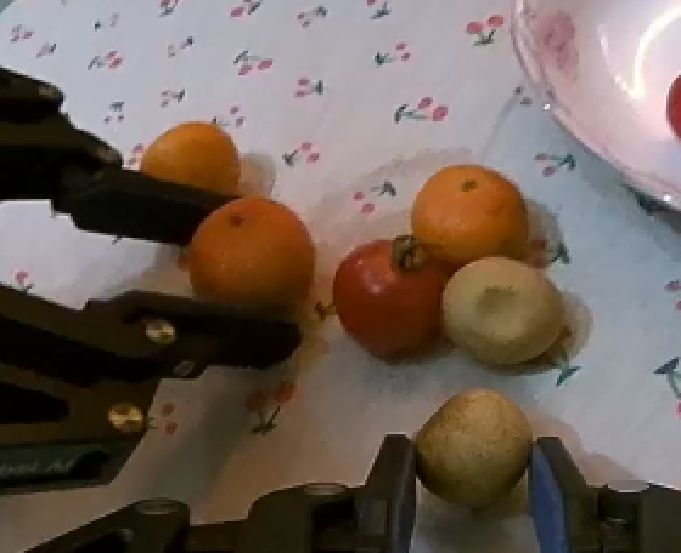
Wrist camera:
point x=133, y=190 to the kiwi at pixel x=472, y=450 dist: 111 mm
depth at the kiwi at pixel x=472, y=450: 137 mm
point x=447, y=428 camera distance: 141 mm
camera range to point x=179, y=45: 312 mm
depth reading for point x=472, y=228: 190 mm
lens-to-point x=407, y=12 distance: 279 mm
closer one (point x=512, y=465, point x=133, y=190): Point x=512, y=465
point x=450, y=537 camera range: 167 mm
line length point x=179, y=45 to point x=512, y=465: 242 mm
